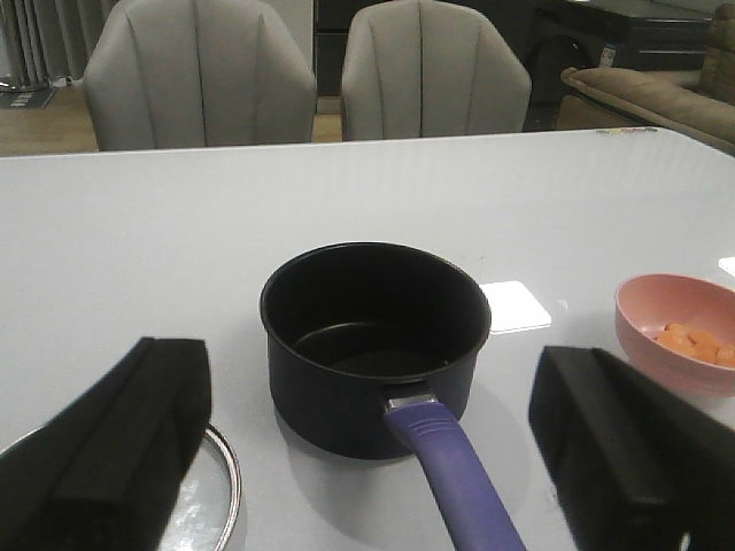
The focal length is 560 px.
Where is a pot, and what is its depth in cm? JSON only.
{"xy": [379, 326], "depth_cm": 51.4}
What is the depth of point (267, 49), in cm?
125.9
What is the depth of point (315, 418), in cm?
38.5
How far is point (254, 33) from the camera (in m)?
1.26
